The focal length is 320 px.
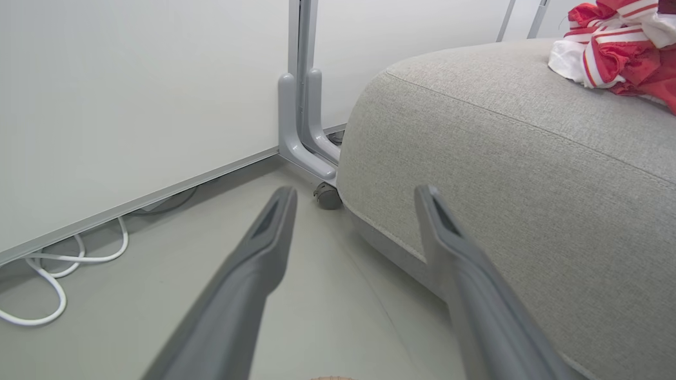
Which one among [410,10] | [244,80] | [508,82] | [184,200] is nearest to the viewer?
[508,82]

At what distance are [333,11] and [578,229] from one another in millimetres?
608

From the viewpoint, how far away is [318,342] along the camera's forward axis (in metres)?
0.46

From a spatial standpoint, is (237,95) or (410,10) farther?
(410,10)

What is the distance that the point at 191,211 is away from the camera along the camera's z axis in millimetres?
651

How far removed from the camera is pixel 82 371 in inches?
16.20

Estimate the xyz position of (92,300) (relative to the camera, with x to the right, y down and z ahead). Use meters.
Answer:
(-0.357, 0.162, 0.486)

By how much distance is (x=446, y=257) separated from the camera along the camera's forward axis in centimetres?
7.2

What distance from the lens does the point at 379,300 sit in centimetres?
52.1

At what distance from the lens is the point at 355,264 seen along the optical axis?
57.5 cm

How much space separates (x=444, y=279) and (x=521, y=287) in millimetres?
325

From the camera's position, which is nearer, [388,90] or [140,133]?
[388,90]

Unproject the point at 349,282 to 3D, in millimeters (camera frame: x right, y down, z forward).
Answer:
(22, 156, 545)

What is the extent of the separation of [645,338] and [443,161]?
0.819ft

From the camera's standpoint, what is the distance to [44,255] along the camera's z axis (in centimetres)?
51.5

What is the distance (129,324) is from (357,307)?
0.32 metres

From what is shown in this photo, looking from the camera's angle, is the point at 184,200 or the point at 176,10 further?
the point at 184,200

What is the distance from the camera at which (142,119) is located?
1.619ft

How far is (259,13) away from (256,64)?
0.292 feet

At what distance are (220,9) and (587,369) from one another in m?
0.68

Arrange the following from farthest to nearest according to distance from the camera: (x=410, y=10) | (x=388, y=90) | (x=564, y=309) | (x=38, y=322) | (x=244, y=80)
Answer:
(x=410, y=10), (x=244, y=80), (x=38, y=322), (x=388, y=90), (x=564, y=309)

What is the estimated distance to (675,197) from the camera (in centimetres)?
22.9

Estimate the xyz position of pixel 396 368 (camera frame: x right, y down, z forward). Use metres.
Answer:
(0.081, 0.246, 0.440)
